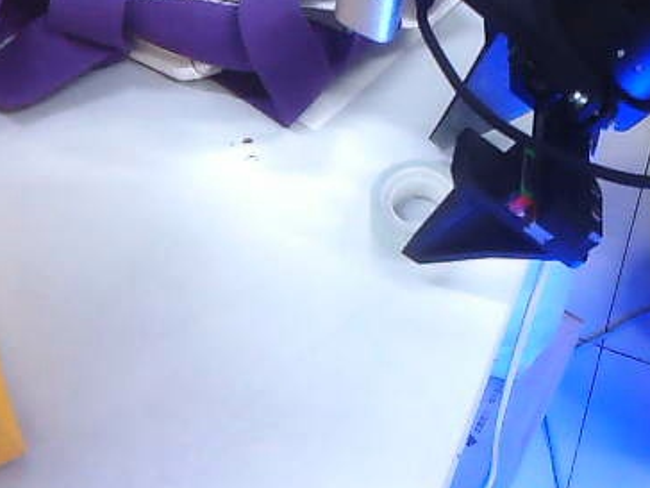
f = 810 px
<question>Check which of the point at (x=59, y=469) and the point at (x=25, y=25) is farther from the camera.</question>
<answer>point at (x=25, y=25)</answer>
<question>What's the distance from my viewpoint to the point at (x=424, y=179) in m? No need to be exact. Number only.</question>
<answer>0.40</answer>
<question>What's the as-the-crow-flies distance from the point at (x=424, y=179) to the point at (x=59, y=469) in m? No need to be exact. Number only.</question>
<answer>0.20</answer>
<question>I want to know how far the point at (x=91, y=304) is from the camera. Answer in m. No need to be exact. Number only.</question>
<answer>0.37</answer>
<question>Where along the depth axis is the point at (x=29, y=274), counting from the camera in m? No need to be exact. Number only.</question>
<answer>0.38</answer>
<question>how far away is the point at (x=25, y=25) from the point at (x=134, y=247)
Answer in m. No need to be exact. Number only.</question>
<answer>0.12</answer>
<question>How far into the scene is the point at (x=447, y=158), counting from the camera in m? No need to be exact. Number only.</question>
<answer>0.41</answer>
<question>what depth is the point at (x=134, y=247) at
Answer in m. No need to be exact. Number only.</question>
<answer>0.38</answer>
